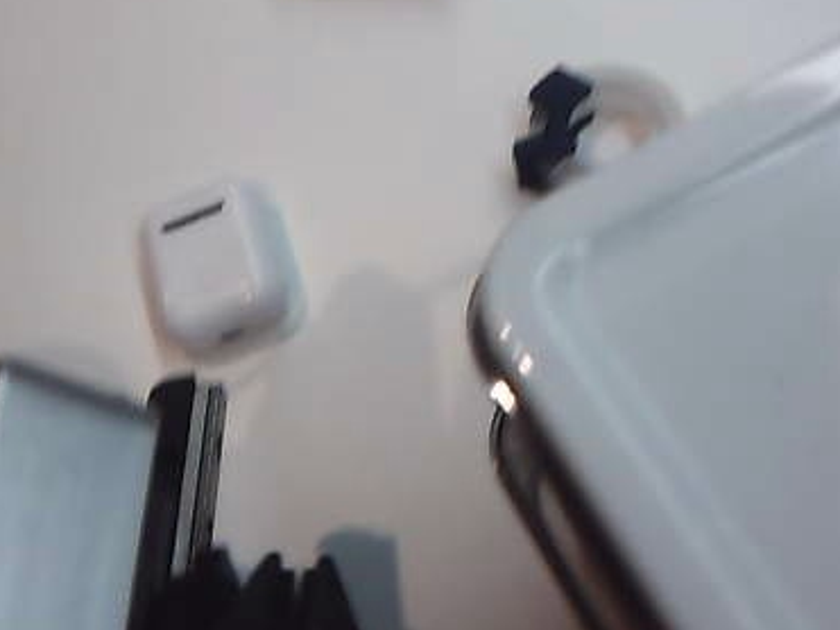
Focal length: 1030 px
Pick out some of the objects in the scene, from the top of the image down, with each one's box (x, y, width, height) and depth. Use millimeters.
1. black plastic clip: [512, 66, 83, 127]; 328 mm
2. white tape roll: [571, 66, 113, 108]; 332 mm

